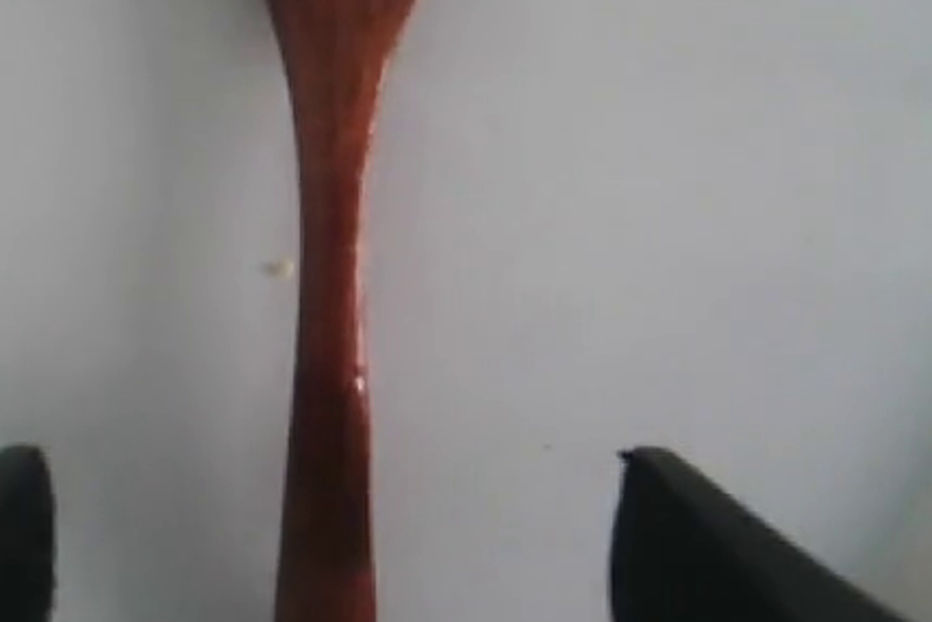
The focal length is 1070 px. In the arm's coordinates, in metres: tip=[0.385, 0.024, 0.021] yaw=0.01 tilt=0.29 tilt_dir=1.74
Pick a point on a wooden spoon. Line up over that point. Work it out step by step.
Wooden spoon: at (331, 309)
Where the gripper would land: (343, 471)
Gap right in the picture ≈ -0.003 m
Gap up in the picture ≈ 0.021 m
Picture right, in the arm's axes = (cos(yaw), sin(yaw)) = (cos(0.01), sin(0.01)) = (1.000, 0.010)
Picture up, in the arm's axes = (-sin(yaw), cos(yaw)) = (-0.010, 1.000)
Move = gap right · picture right + gap up · picture up = -0.003 · (1.000, 0.010) + 0.021 · (-0.010, 1.000) = (-0.003, 0.021) m
Goal = tip + move = (0.385, 0.024) + (-0.003, 0.021) = (0.382, 0.045) m
Distance to move = √((-0.003)² + 0.021²) = 0.021 m
Already lined up (within 0.02 m)? 0.021 ≥ 0.02, so no
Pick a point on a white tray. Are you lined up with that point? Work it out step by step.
White tray: at (739, 90)
Where the gripper would land: (343, 471)
Gap right in the picture ≈ 0.052 m
Gap up in the picture ≈ 0.051 m
Picture right, in the arm's axes = (cos(yaw), sin(yaw)) = (cos(0.01), sin(0.01)) = (1.000, 0.010)
Picture up, in the arm's axes = (-sin(yaw), cos(yaw)) = (-0.010, 1.000)
Move = gap right · picture right + gap up · picture up = 0.052 · (1.000, 0.010) + 0.051 · (-0.010, 1.000) = (0.051, 0.052) m
Goal = tip + move = (0.385, 0.024) + (0.051, 0.052) = (0.436, 0.076) m
Distance to move = √(0.051² + 0.052²) = 0.073 m
Lined up (within 0.02 m)? 0.073 ≥ 0.02, so no
